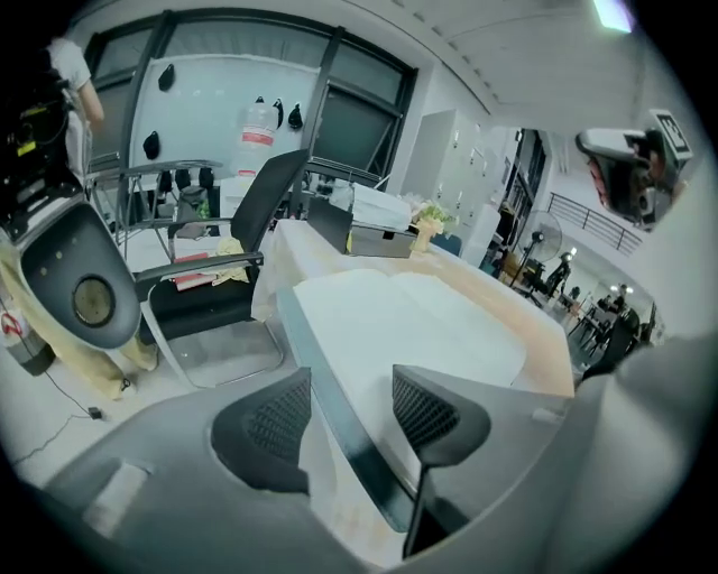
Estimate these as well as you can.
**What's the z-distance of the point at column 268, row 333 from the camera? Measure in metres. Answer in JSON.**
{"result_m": 1.080}

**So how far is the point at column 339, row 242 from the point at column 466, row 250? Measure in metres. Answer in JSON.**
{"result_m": 2.079}

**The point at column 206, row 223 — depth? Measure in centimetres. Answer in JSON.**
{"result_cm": 63.1}

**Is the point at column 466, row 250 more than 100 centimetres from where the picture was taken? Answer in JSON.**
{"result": true}

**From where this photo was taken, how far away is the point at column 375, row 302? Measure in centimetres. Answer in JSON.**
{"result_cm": 18.3}

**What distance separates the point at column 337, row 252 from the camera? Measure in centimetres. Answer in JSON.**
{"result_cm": 32.8}

